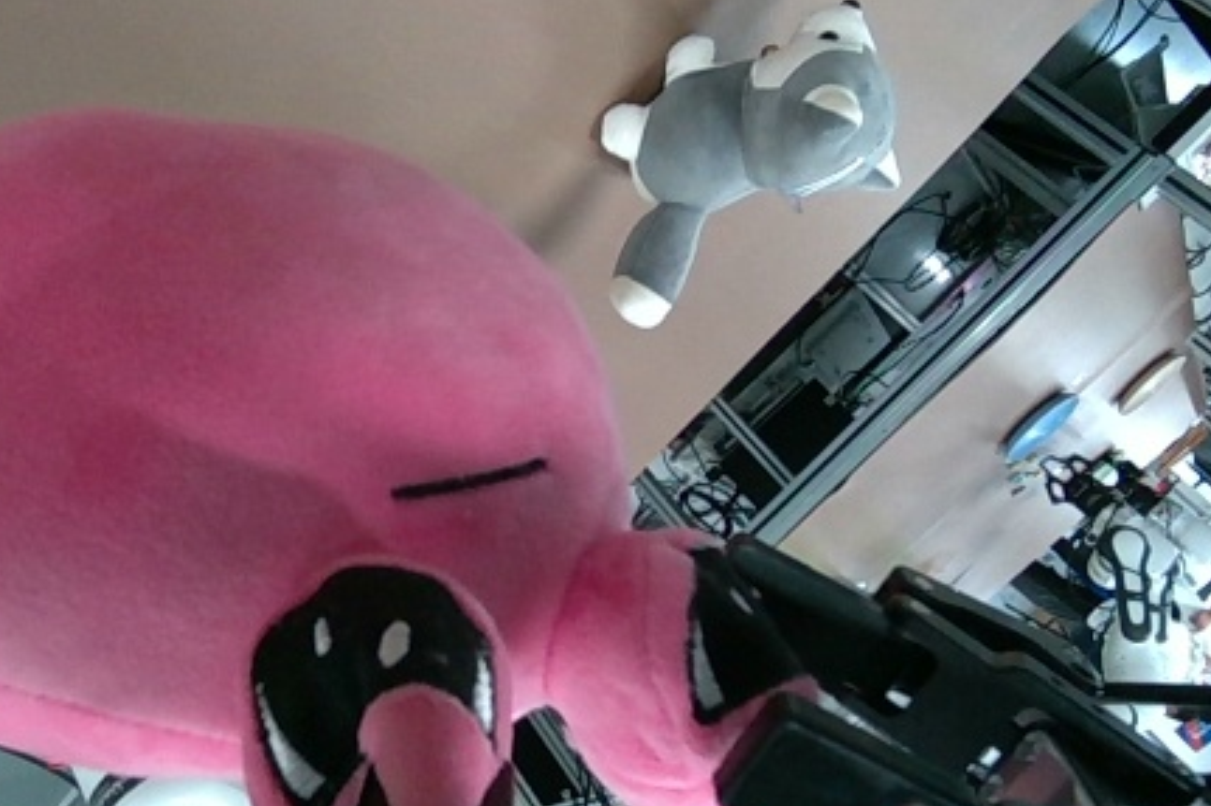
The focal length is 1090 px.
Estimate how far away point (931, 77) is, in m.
1.050
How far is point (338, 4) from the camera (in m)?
0.616
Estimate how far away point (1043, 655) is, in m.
0.281
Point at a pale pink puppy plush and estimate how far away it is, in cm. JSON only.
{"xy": [133, 445], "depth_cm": 18.6}
